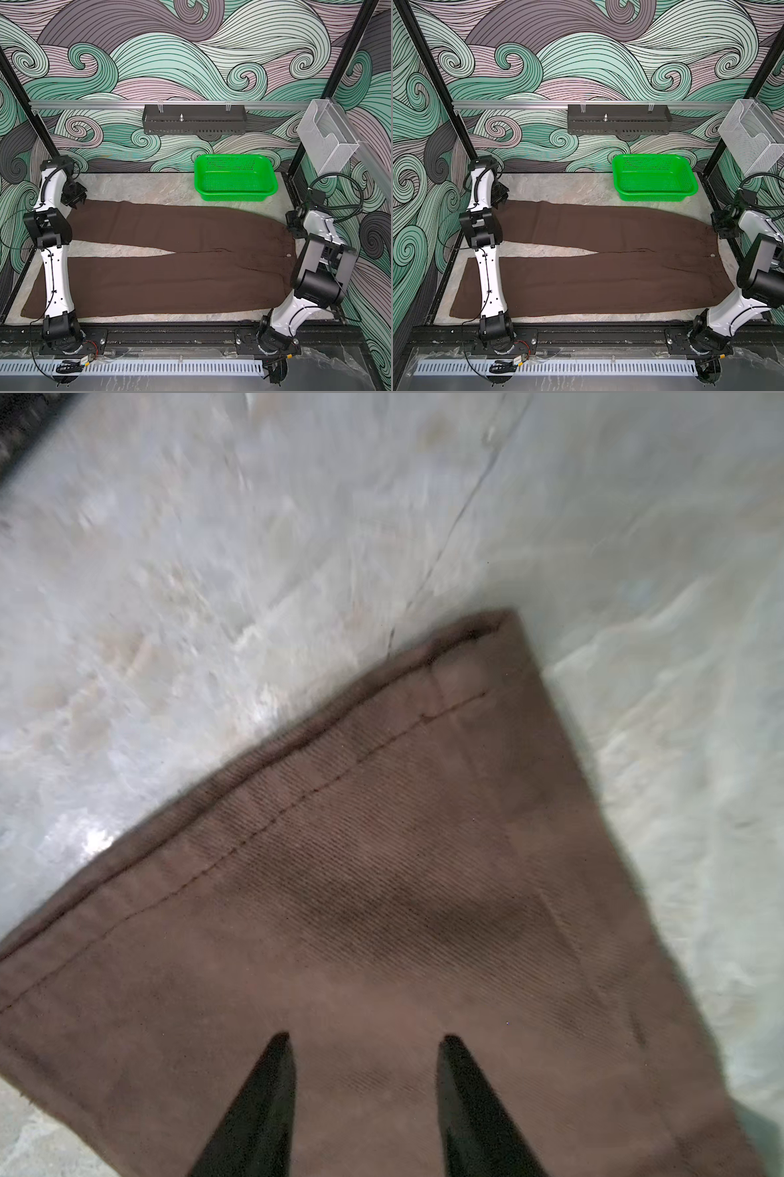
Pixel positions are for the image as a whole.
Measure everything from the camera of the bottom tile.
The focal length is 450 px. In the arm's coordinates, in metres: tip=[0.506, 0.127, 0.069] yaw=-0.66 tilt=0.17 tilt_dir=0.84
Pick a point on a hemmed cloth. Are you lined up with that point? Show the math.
Hemmed cloth: at (392, 872)
Going straight down, the gripper lands at: (358, 921)
Gap right in the picture ~ 0.011 m
Gap up in the picture ~ 0.016 m
Picture right, in the arm's axes = (cos(yaw), sin(yaw)) = (cos(-0.66), sin(-0.66)) = (0.790, -0.613)
Picture up, in the arm's axes = (-sin(yaw), cos(yaw)) = (0.613, 0.790)
Move = gap right * picture right + gap up * picture up = 0.011 * (0.790, -0.613) + 0.016 * (0.613, 0.790) = (0.018, 0.006) m
Target = tip + move = (0.506, 0.127) + (0.018, 0.006) = (0.524, 0.133) m
Length of the move = sqrt(0.018**2 + 0.006**2) = 0.019 m
Lined up (within 0.02 m)? 0.019 < 0.02, so yes
